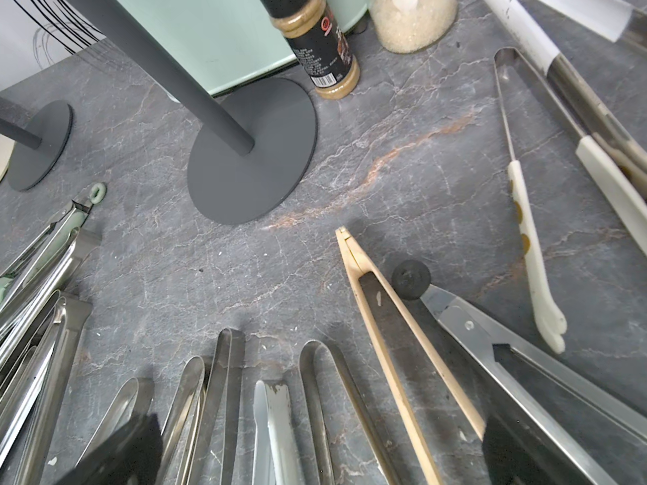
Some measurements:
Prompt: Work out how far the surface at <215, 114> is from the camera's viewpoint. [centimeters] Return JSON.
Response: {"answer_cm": 25.7}

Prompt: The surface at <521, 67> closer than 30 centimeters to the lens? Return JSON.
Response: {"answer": true}

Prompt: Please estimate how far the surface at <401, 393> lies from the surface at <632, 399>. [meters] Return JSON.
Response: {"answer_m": 0.104}

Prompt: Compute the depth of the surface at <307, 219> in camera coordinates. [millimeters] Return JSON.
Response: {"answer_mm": 258}

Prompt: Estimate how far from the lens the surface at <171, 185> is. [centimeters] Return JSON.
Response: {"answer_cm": 34.0}

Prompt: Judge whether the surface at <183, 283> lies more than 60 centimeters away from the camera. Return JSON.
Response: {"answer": false}

